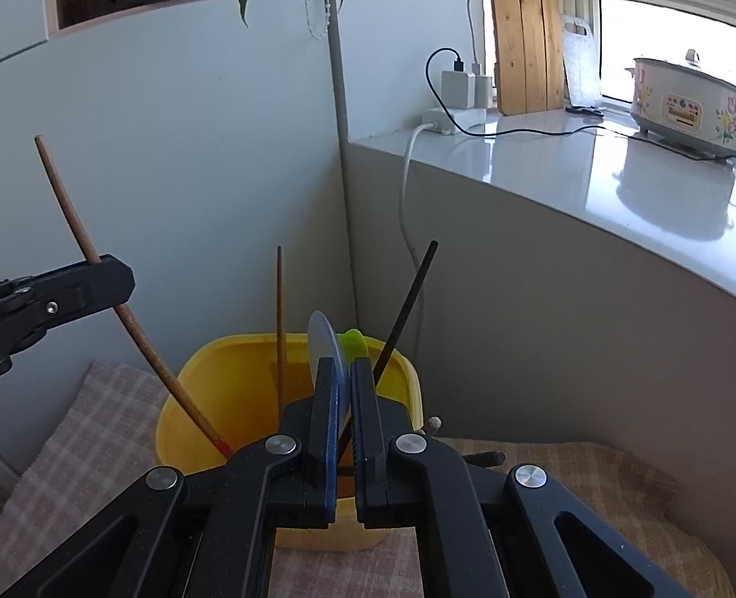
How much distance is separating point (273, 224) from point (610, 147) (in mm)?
459

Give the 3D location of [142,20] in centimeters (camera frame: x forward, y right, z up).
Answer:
(23.6, -20.5, 25.2)

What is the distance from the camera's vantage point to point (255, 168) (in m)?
0.397

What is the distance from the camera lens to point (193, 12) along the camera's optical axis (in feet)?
0.864

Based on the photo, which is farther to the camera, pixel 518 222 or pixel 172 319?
pixel 172 319

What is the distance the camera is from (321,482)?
0.067m

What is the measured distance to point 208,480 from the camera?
66 millimetres

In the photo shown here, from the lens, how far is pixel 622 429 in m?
0.265

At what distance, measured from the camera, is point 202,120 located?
13.03 inches

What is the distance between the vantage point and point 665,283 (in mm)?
199

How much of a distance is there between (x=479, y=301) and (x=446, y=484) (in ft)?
1.009

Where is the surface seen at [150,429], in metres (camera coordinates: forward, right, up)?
(0.301, -0.198, -0.125)

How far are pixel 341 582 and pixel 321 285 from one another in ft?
1.315

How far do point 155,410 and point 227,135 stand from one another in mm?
289

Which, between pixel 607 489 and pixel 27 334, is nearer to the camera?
pixel 27 334

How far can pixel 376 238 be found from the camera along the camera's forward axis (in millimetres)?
464

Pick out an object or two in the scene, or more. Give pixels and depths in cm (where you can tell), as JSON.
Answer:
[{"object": "yellow bin", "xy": [252, 354], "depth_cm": 23.0}, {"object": "clear plastic spoon", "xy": [322, 339]}]

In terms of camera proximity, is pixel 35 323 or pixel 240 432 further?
pixel 240 432
